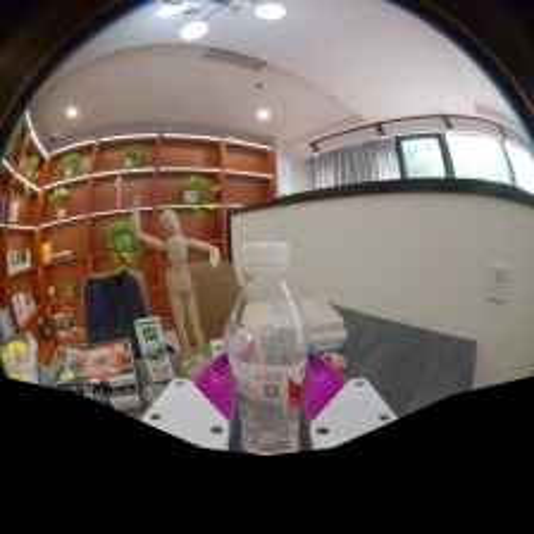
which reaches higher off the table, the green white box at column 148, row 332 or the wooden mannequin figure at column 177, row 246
the wooden mannequin figure
